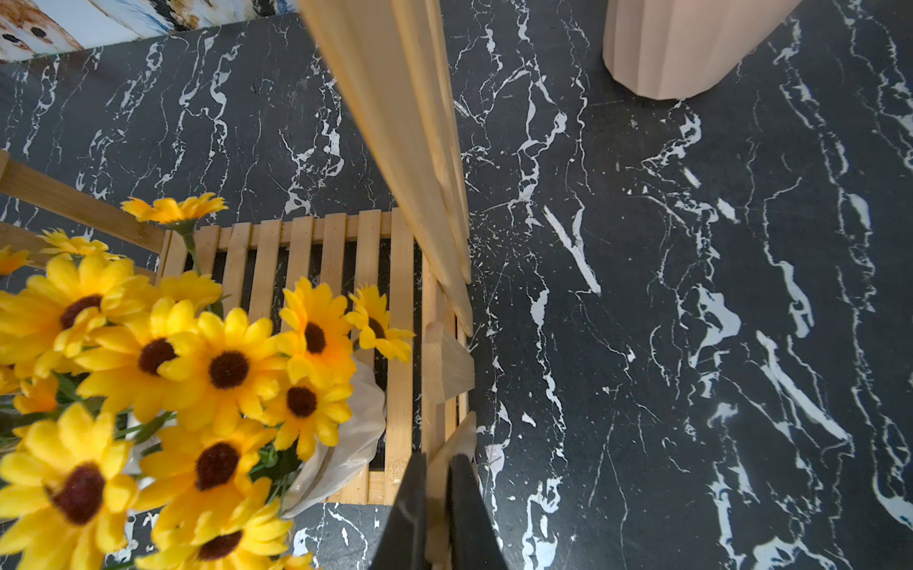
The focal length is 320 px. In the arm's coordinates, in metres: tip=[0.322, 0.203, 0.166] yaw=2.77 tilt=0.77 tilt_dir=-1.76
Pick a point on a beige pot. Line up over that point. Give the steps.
Beige pot: at (673, 44)
Where the gripper would land: (479, 422)
Gap right in the picture ≈ 0.146 m
Gap up in the picture ≈ 0.244 m
Picture right, in the arm's axes = (cos(yaw), sin(yaw)) = (cos(2.77), sin(2.77)) = (-0.932, 0.363)
Picture up, in the arm's axes = (-sin(yaw), cos(yaw)) = (-0.363, -0.932)
Move = gap right × picture right + gap up × picture up = 0.146 × (-0.932, 0.363) + 0.244 × (-0.363, -0.932) = (-0.225, -0.174) m
Goal = tip + move = (0.322, 0.203) + (-0.225, -0.174) = (0.097, 0.029) m
Length of the move = √((-0.225)² + (-0.174)²) = 0.284 m
Lined up before the move (within 0.02 m)? 0.284 ≥ 0.02, so no
